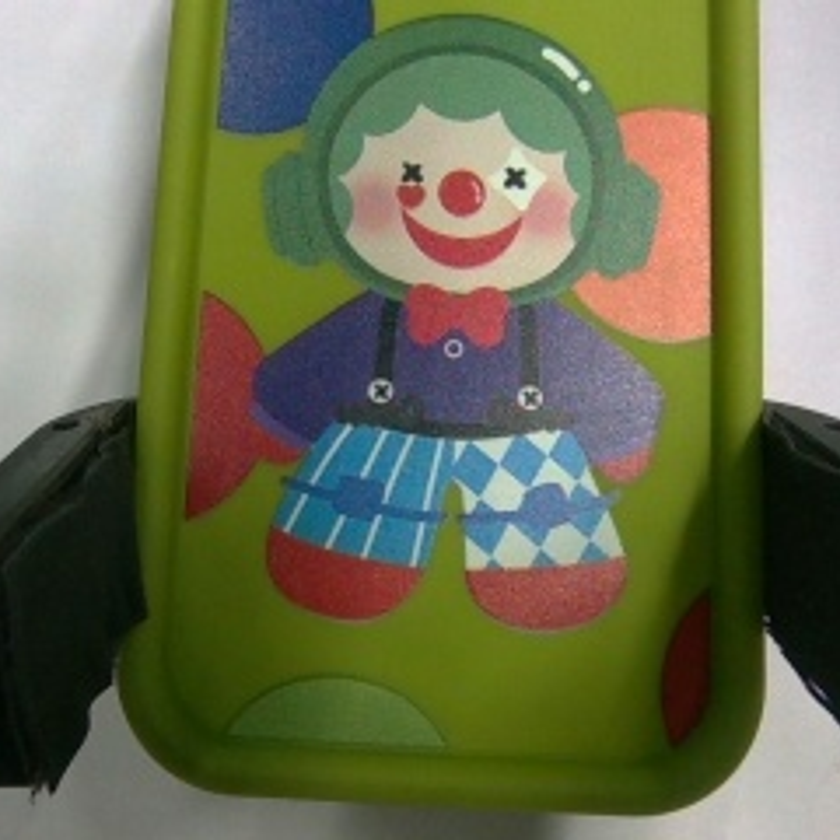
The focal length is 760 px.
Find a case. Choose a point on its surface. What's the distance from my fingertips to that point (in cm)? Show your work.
Where the fingertips would meet: pixel (432, 471), depth ≈ 11.4 cm
Case: pixel (453, 372), depth ≈ 8.6 cm
Forward = object depth − fingertip depth = 8.6 − 11.4 = -2.8 cm
Right of the fingertips ≈ 0.0 cm
Down from the fingertips ≈ -1.3 cm
Total distance = √(forward² + right² + down²) = √((-2.8)² + 0.0² + (-1.3)²) = 3.1 cm
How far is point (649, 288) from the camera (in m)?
0.087
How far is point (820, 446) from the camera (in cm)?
7.8
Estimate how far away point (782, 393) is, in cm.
13.3
